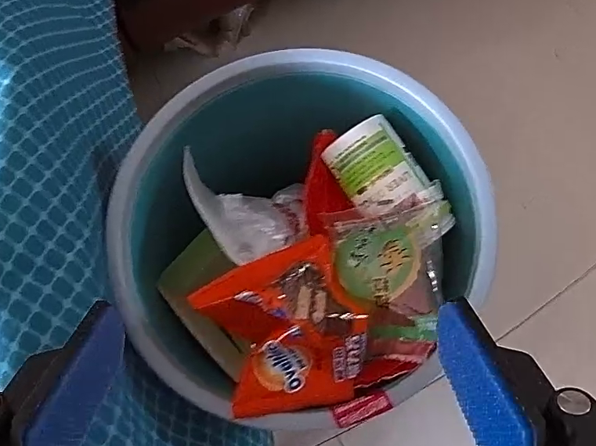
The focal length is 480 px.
**Question:** how far is the green label from the camera along each axis (x forward, y left, z up)? give three numbers in meters.
**Answer:** [0.263, -0.057, -0.041]

**Question:** Give the position of the orange snack wrapper in the camera frame (x forward, y left, z up), in meters.
**Answer:** [0.231, -0.004, -0.080]

